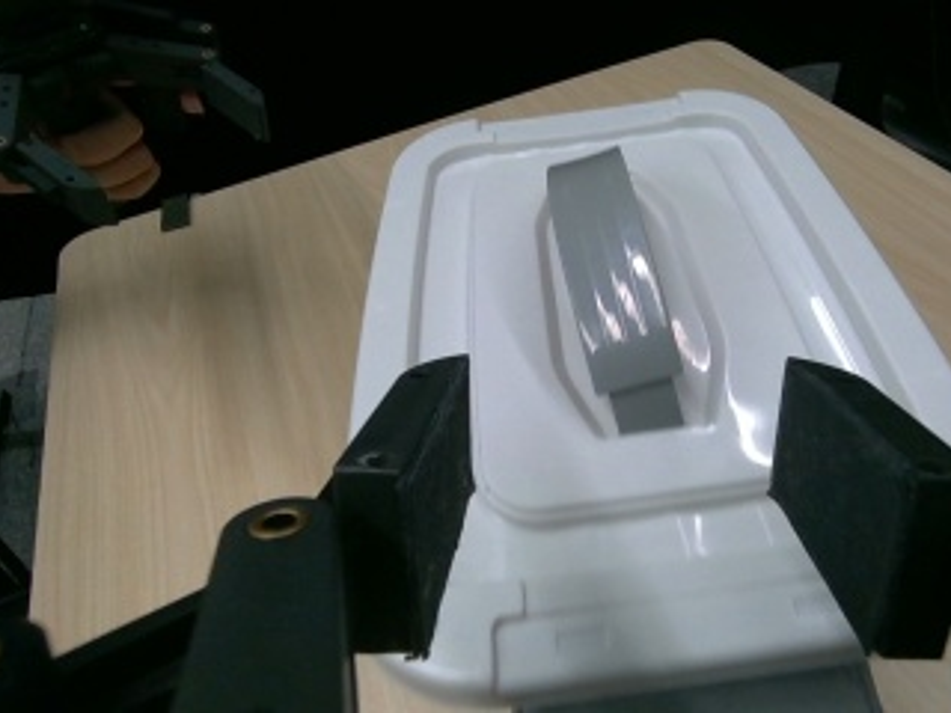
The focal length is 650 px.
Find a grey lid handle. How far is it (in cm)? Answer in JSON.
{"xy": [598, 224], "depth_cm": 20.2}
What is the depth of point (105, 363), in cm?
40.0
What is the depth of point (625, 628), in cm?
14.3
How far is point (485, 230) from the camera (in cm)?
24.8
